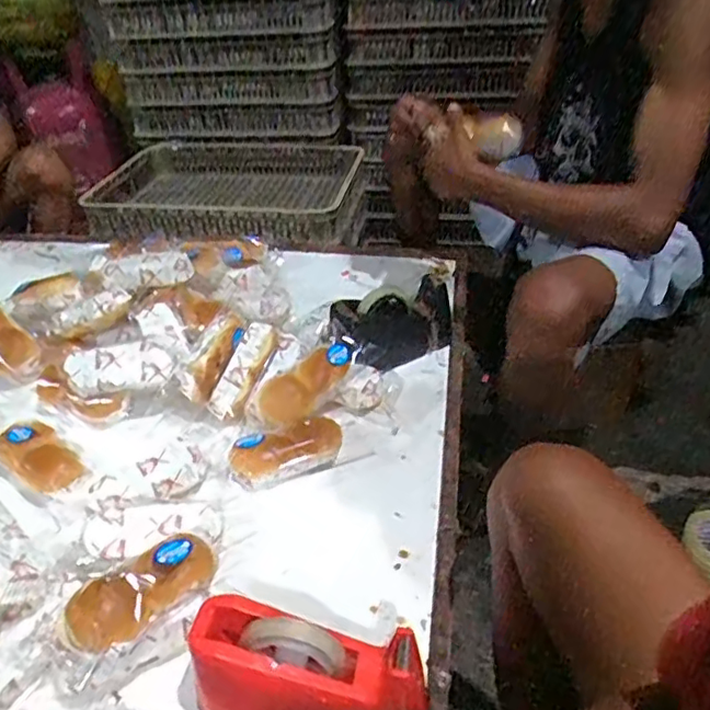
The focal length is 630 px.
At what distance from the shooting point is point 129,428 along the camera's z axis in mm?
864

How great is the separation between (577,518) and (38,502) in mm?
648

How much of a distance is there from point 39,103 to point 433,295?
69.07 inches

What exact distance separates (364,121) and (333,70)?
0.166m

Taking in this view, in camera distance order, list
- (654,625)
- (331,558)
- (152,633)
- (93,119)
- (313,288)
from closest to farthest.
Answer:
(654,625) < (152,633) < (331,558) < (313,288) < (93,119)

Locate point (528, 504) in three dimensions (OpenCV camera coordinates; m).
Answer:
(0.154, 0.132, 0.554)

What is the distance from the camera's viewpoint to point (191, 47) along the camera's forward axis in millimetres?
1859

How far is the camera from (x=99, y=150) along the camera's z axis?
87.64 inches

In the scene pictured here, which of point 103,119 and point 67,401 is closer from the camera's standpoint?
point 67,401

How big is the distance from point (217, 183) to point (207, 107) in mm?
271

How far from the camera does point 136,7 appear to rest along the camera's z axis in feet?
6.147

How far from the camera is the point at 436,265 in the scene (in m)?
1.297

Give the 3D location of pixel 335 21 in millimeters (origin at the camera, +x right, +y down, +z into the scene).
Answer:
(-57, -997, 1871)

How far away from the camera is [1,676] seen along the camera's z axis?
1.888 ft

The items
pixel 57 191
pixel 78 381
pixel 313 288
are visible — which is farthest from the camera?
pixel 57 191

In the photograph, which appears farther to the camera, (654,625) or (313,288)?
(313,288)

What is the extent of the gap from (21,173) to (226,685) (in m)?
1.415

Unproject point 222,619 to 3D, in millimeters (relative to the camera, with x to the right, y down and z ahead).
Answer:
(-114, 229, 542)

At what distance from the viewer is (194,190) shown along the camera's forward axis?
1.779 meters

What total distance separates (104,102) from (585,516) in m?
2.179

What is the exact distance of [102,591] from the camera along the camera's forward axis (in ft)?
1.845

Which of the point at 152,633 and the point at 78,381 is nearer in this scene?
the point at 152,633

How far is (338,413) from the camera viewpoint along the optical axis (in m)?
0.886
